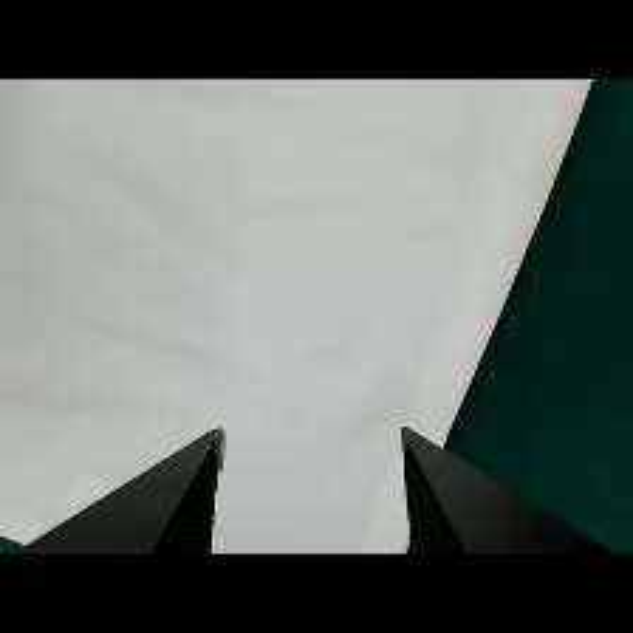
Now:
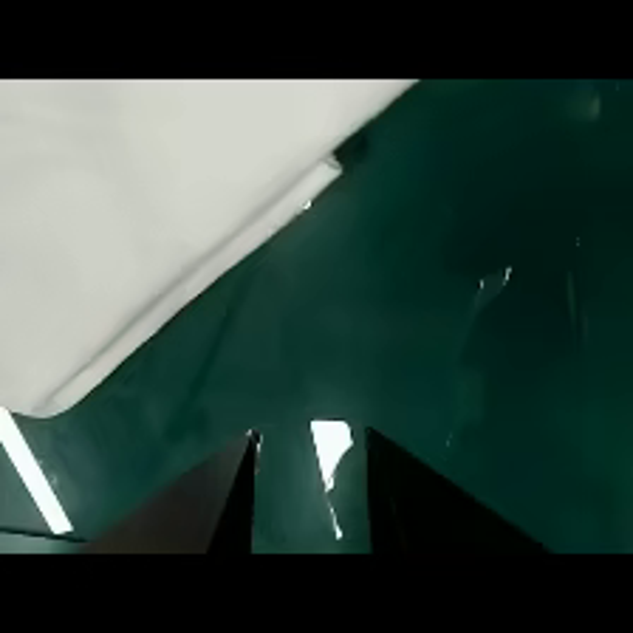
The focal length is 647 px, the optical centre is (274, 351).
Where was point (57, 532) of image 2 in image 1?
out of view
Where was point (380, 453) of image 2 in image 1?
on the gripper
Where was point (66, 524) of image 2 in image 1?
out of view
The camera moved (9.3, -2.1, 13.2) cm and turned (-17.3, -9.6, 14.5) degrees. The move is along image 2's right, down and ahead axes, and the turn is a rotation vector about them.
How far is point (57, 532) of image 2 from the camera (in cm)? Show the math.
Match in image 1: out of view, so can't triangulate
Estimated depth ~ 29.4 cm
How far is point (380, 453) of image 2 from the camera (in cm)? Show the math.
Match in image 1: it moves with the camera, so can't triangulate
Estimated depth ~ 15.6 cm
